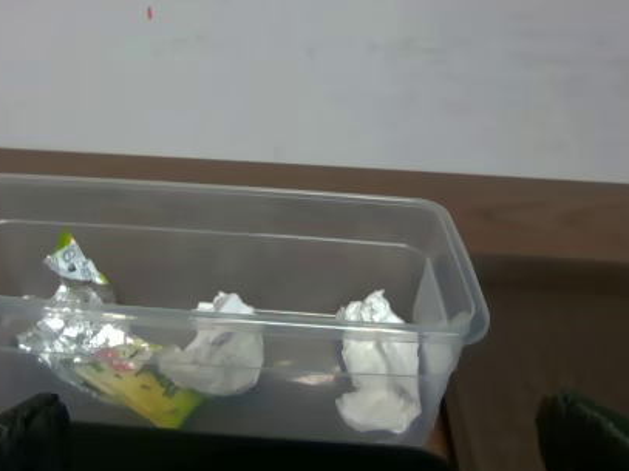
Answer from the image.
Operator: Camera-to-spot at (210,317) range?
Robot: Looking through the camera, the spot at (210,317) is about 0.220 meters away.
Operator: Can you tell me which is farther away, the spot at (524,6) or the wrapper at (105,354)?
Robot: Seen from the camera, of the spot at (524,6) and the wrapper at (105,354) the further one is the spot at (524,6).
Operator: whether the spot at (116,19) is farther from the viewer than the spot at (527,416)
Robot: Yes.
